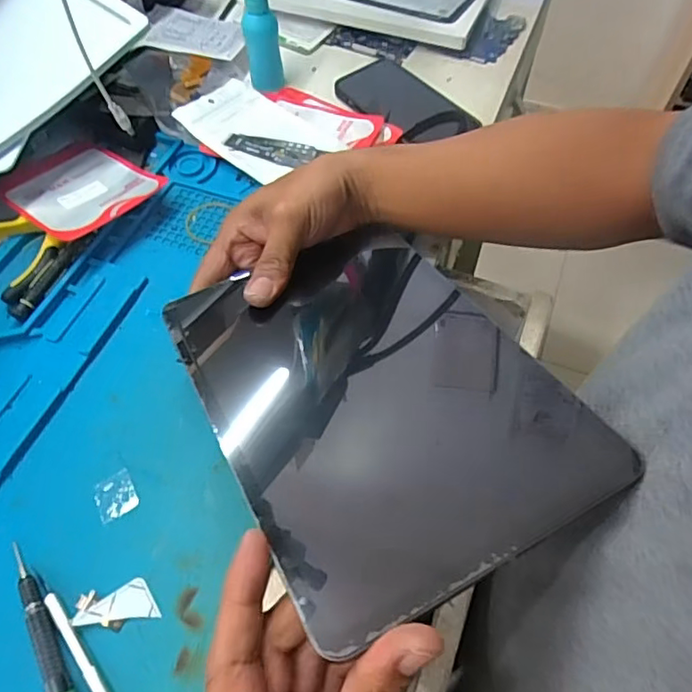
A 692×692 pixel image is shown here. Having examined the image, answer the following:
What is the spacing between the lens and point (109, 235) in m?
0.475

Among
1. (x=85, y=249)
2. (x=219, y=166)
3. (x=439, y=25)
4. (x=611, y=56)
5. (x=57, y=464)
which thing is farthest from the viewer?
(x=611, y=56)

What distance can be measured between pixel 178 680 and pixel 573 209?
39.5 centimetres

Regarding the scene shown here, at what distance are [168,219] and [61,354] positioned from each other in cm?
15.1

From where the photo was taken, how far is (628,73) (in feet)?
4.676

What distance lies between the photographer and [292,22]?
63.3cm

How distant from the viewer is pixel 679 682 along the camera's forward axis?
213 millimetres

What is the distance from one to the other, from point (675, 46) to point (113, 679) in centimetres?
163.4

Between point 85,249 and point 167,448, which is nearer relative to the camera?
point 167,448

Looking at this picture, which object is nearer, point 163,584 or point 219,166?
point 163,584

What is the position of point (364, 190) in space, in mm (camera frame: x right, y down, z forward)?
(13, -115, 409)

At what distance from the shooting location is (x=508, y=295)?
1.577 ft

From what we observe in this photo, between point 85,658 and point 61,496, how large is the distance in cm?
10.0

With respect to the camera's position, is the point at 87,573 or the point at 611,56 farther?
the point at 611,56

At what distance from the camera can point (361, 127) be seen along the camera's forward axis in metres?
0.531

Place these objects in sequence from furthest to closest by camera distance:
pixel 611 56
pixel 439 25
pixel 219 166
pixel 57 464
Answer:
pixel 611 56 → pixel 439 25 → pixel 219 166 → pixel 57 464

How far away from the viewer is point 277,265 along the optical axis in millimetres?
374

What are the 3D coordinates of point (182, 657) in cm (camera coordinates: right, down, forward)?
(-9.1, 17.2, 32.1)

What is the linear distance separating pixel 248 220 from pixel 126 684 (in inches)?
11.32

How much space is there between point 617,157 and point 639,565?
0.893 ft

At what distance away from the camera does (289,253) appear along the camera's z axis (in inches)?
14.88

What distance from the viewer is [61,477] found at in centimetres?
37.4

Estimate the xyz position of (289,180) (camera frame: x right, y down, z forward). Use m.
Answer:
(-0.040, -0.118, 0.394)
